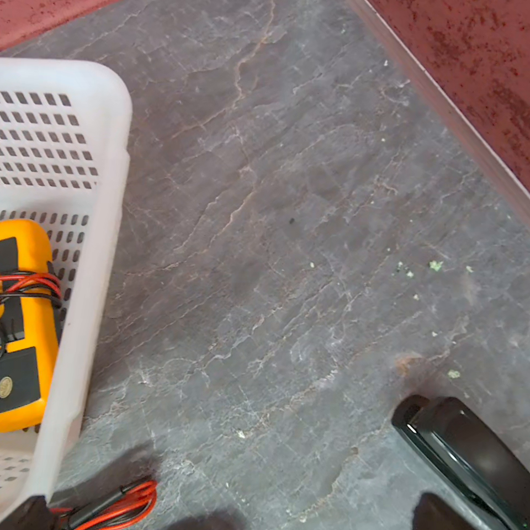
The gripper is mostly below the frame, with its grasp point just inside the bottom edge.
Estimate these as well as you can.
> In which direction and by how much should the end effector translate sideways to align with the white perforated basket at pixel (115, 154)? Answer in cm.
6.6 centimetres to the left
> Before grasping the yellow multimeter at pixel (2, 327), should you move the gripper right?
no
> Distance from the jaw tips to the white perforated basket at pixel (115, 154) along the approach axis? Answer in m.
approximately 0.164 metres
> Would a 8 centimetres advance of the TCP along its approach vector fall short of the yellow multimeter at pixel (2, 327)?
yes
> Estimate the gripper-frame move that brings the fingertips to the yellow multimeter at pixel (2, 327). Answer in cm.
15.2 centimetres to the left; 3.5 centimetres down; 15.4 centimetres forward
